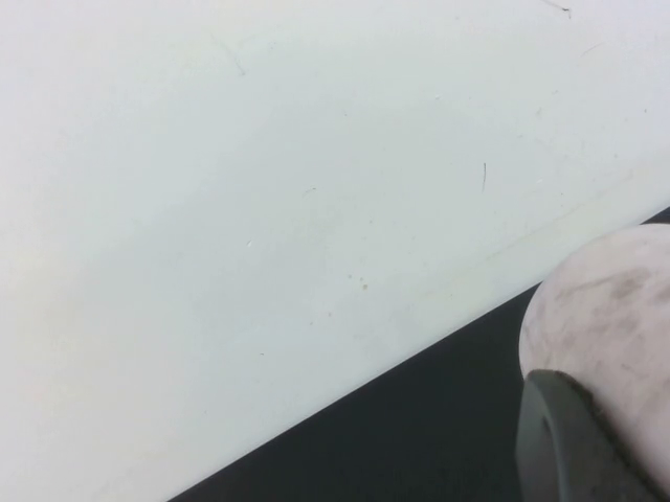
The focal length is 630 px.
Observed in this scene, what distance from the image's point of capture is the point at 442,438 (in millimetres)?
562

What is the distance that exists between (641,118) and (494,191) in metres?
0.171

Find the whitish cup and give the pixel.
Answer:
(619, 304)

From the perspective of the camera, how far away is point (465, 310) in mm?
658

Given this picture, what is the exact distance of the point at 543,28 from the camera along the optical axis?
55.1 cm

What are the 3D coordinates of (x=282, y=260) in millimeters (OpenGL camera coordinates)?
(-48, -3, -547)

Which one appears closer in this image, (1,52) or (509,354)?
(1,52)

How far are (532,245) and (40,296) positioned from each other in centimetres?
45.7

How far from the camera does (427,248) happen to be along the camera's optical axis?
60.3cm

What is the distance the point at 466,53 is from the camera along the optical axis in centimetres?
53.3

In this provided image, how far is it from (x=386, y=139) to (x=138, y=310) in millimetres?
248

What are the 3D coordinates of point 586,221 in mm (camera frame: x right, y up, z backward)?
(260, 38, -669)

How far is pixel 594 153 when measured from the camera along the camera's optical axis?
63.2cm

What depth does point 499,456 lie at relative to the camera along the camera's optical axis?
528 millimetres

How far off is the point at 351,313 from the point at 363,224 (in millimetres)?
91

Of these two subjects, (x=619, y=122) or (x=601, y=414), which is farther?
(x=619, y=122)

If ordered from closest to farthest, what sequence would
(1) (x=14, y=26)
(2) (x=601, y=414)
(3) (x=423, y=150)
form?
(2) (x=601, y=414), (1) (x=14, y=26), (3) (x=423, y=150)

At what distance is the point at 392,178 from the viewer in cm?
55.4
